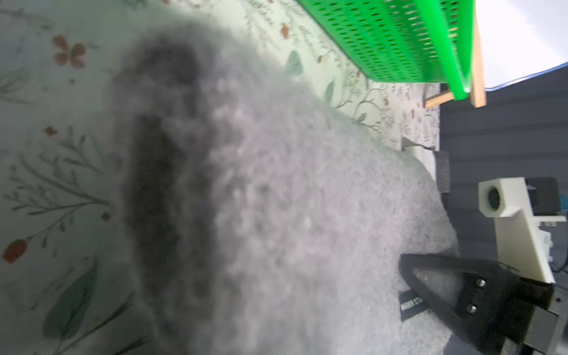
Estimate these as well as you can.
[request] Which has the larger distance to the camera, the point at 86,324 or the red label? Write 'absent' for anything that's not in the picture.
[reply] absent
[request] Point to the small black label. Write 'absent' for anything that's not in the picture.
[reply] 411,307
